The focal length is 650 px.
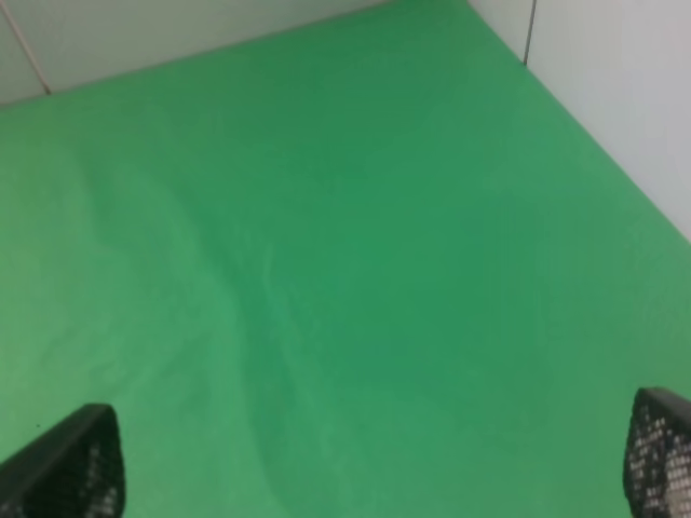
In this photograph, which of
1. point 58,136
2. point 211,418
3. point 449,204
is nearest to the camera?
point 211,418

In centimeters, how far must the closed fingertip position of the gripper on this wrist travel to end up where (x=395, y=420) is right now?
26.0

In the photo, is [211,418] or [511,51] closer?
[211,418]

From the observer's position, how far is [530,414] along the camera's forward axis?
36.6cm

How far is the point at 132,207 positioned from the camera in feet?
1.667

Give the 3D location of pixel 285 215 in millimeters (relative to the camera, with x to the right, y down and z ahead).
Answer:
(-43, -36, 487)

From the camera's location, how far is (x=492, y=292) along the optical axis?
0.422 metres

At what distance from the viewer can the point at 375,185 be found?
1.634 ft

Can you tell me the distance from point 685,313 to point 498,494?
0.538 feet

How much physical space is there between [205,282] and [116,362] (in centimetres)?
7.8

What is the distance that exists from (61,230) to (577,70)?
411mm

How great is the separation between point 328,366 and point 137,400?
11.7 cm

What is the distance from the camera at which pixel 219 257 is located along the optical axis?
0.465 meters

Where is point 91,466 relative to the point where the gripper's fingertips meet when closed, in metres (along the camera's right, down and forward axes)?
(-0.045, 0.002, -0.015)

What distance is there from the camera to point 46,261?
0.479 metres

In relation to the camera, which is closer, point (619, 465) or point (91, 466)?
point (91, 466)

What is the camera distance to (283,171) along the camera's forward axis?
51.9cm

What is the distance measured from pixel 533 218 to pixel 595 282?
0.066m

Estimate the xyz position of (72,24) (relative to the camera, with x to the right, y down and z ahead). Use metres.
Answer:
(-0.233, -0.206, 0.566)

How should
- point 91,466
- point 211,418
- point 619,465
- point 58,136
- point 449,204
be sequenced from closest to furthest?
point 91,466
point 619,465
point 211,418
point 449,204
point 58,136

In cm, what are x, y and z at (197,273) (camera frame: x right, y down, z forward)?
(-10.3, 0.7, 45.8)

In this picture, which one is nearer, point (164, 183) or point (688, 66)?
point (688, 66)

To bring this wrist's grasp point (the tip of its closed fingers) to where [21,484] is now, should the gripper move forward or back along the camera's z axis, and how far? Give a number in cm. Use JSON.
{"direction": "back", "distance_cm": 3.1}

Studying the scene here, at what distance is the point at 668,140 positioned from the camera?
1.394ft

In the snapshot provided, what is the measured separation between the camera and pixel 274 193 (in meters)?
0.503

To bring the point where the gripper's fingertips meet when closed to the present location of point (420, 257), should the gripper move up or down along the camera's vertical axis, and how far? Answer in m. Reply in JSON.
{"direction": "up", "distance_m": 0.035}

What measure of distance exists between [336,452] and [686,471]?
279 mm
